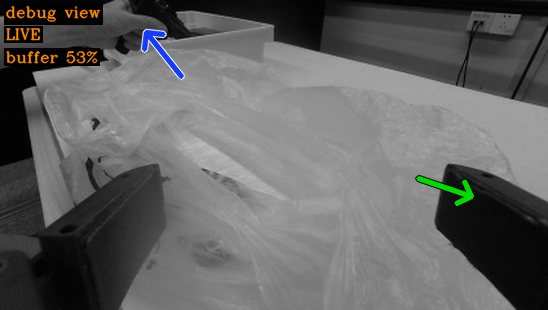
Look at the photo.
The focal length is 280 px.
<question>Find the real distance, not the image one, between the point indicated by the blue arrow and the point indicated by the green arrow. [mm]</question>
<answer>Approximately 496 mm.</answer>
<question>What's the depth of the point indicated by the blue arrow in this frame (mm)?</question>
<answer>Approximately 446 mm.</answer>
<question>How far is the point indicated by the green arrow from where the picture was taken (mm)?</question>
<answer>Approximately 75 mm.</answer>
